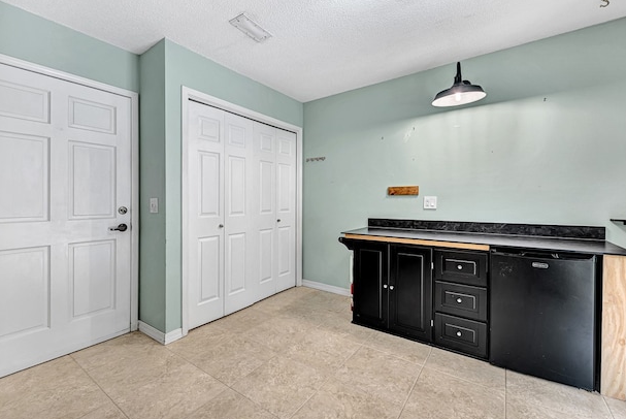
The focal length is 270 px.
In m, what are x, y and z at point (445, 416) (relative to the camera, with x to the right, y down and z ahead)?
(0.73, 1.15, 1.54)

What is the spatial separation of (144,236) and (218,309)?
99 centimetres

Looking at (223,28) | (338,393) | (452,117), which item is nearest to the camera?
(338,393)

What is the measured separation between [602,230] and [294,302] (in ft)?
9.30

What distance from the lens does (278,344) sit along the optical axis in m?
2.32

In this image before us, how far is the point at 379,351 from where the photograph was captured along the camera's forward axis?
220 cm

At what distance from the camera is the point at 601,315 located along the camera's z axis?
1696mm

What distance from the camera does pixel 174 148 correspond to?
235cm

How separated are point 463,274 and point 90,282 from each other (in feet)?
9.90

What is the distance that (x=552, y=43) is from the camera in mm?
2286

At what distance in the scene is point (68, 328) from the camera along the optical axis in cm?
215

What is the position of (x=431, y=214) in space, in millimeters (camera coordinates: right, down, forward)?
(1225, 48, 2850)

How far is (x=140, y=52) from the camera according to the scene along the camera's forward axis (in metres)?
2.48

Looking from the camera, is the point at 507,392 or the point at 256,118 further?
the point at 256,118

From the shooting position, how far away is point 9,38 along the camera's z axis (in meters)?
1.87

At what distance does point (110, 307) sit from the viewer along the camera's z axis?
2.38 metres

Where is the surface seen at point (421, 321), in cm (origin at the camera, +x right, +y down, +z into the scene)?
(91, 94, 231)

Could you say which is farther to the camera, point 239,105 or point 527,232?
point 239,105

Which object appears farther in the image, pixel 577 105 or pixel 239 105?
pixel 239 105

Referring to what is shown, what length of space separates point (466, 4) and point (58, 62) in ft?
9.93

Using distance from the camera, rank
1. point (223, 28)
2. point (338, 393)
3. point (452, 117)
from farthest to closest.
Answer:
point (452, 117)
point (223, 28)
point (338, 393)

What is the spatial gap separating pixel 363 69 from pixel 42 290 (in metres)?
3.38

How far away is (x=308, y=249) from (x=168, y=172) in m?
2.08
